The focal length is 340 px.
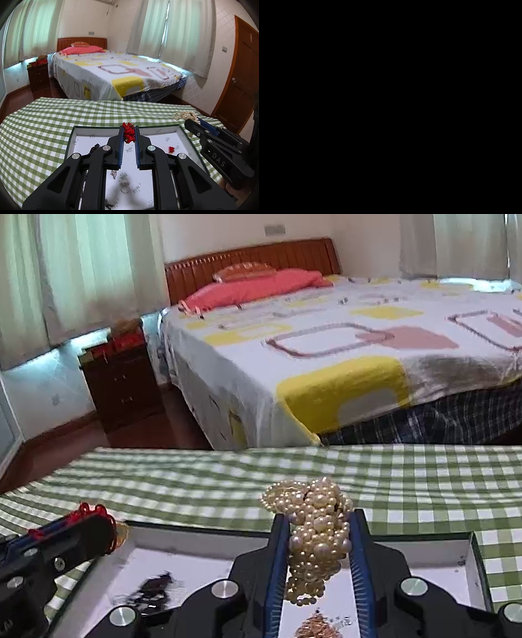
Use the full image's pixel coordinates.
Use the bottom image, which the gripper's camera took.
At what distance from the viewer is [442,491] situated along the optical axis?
1.085 feet

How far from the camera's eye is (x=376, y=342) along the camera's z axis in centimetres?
61.8

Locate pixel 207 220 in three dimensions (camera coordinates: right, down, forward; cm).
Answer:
(-46.6, -154.9, 222.0)

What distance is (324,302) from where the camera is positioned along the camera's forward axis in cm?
128.7

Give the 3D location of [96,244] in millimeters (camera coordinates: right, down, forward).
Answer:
(-1196, -1253, 1926)

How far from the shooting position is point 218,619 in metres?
0.064

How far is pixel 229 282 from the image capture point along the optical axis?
6.735ft

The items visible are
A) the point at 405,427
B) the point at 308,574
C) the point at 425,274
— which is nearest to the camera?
the point at 308,574

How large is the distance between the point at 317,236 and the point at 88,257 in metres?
1.839

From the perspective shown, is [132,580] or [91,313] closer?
[132,580]

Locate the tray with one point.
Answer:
[475,558]

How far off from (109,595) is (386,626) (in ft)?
1.003

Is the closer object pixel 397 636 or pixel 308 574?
pixel 397 636

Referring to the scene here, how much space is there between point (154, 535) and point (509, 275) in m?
1.792

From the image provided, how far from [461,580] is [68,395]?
8.579 feet

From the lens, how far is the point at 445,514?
26.9 cm

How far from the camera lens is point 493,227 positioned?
1128 millimetres

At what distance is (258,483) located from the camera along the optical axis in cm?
41.0
